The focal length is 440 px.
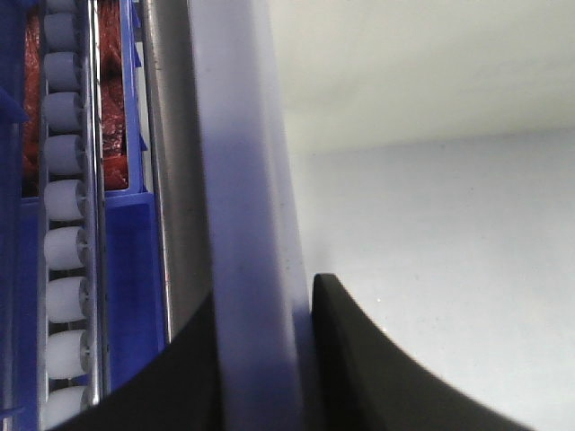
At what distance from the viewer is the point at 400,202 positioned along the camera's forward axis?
0.314 m

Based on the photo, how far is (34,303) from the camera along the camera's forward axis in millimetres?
300

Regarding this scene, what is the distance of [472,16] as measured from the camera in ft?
0.615

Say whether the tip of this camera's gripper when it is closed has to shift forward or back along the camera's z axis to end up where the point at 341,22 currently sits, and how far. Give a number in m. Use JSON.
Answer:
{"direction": "forward", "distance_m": 0.063}

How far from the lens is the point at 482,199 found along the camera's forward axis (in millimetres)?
319

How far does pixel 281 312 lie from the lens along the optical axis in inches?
3.44

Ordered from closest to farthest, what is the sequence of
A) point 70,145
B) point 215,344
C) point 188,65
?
1. point 215,344
2. point 188,65
3. point 70,145

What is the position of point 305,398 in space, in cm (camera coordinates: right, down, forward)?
(0.6, 3.9, 8.7)

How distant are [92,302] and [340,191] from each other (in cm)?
18.5

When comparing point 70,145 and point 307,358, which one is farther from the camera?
point 70,145

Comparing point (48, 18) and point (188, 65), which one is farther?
point (48, 18)

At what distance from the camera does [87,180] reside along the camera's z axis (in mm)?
331

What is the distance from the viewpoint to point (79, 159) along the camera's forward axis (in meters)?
0.336

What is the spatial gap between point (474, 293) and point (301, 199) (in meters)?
0.132

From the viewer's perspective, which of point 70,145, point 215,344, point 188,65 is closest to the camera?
point 215,344

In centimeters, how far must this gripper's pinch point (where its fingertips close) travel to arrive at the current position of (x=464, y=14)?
14.7

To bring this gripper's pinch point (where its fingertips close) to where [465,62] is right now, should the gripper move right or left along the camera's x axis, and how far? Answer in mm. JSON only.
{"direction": "right", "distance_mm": 94}

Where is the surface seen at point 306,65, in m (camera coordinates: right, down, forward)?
(0.014, -0.061, 0.207)

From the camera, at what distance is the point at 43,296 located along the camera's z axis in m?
0.300

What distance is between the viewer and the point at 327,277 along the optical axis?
0.118 meters

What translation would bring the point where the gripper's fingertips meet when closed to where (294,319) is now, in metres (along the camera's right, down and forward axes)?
(0.003, -0.005, -0.029)

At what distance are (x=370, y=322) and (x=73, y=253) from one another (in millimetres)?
269

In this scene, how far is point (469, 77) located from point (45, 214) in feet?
0.947

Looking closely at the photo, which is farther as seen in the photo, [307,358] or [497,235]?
[497,235]

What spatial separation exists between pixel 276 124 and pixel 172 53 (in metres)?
0.207

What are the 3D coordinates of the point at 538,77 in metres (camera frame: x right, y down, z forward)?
(0.147, -0.066, 0.251)

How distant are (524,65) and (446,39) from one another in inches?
2.55
